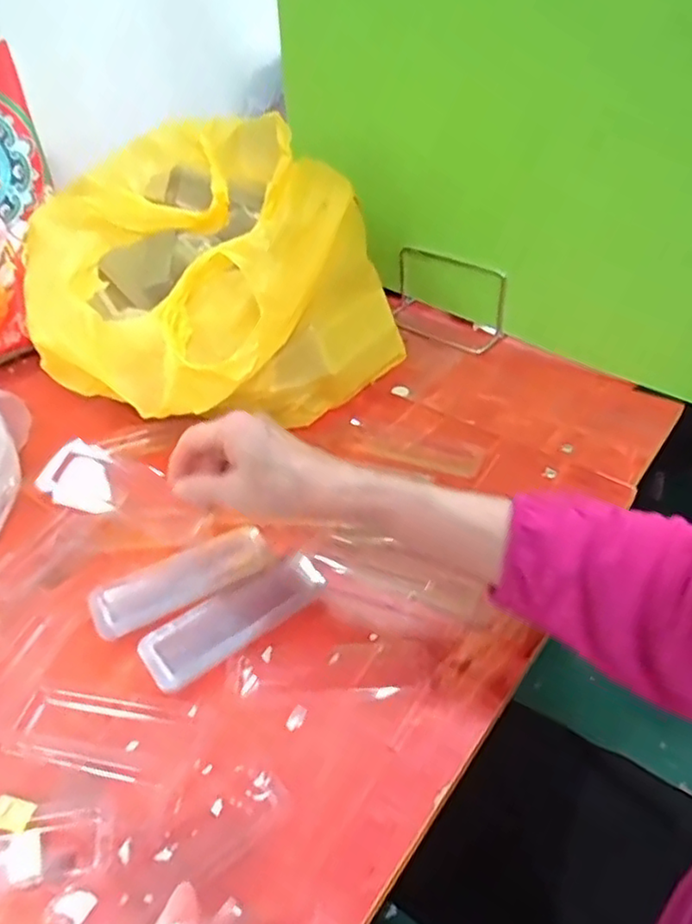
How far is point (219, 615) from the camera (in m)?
0.476
